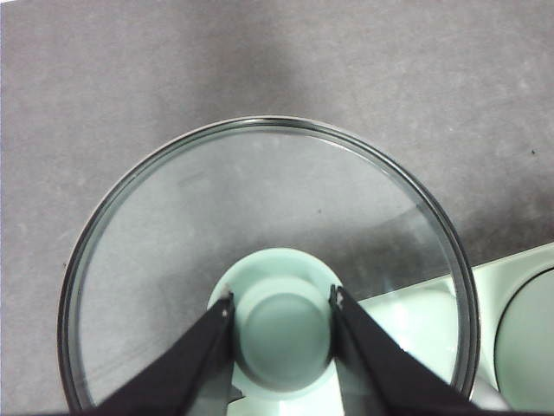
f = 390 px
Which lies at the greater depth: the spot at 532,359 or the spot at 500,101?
The spot at 500,101
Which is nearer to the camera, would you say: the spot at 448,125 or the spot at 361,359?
The spot at 361,359
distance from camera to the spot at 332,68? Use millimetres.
404 mm
